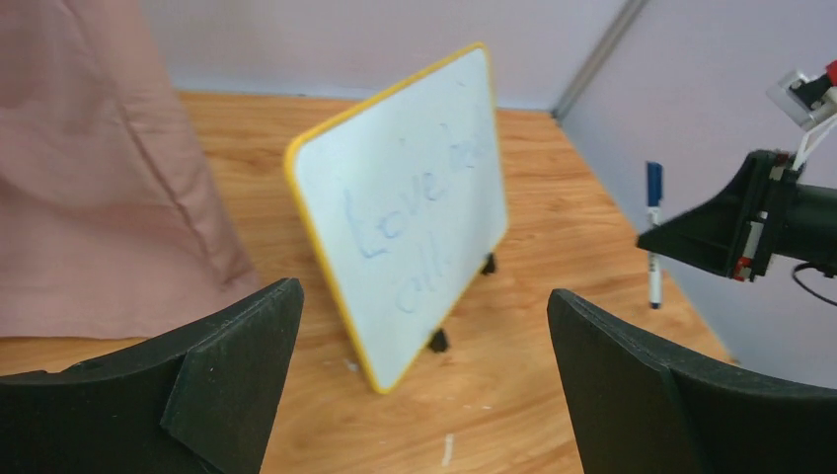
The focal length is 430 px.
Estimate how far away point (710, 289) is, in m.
0.80
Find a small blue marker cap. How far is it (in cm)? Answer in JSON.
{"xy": [654, 204], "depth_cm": 39.9}
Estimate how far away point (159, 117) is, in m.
0.32
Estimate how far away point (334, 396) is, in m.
0.45
